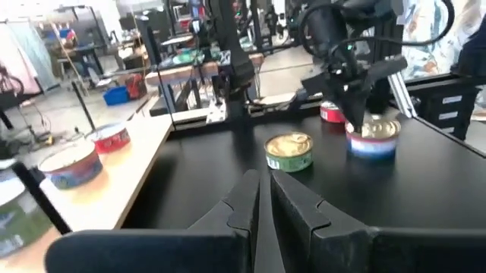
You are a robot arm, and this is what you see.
1. To hold on to the lid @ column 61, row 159 for as long as possible while panning, which way should the camera go, right or left? Format: JSON
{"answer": "left"}
2. If the lid were pushed to the left in the image, would it end up nearer the photo's centre? Format: JSON
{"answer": "no"}
